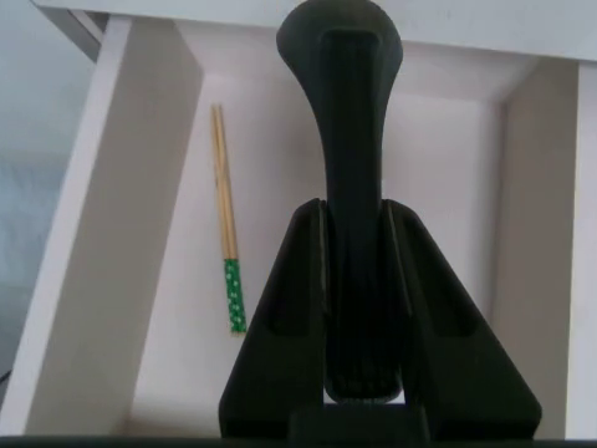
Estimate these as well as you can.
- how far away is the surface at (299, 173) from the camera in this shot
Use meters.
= 0.440
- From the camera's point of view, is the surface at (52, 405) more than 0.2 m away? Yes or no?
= yes
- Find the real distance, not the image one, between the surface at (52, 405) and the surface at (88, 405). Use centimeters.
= 4.6
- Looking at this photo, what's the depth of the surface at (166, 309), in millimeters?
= 424
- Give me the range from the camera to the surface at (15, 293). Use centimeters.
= 87.0
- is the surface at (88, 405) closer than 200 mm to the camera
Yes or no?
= no
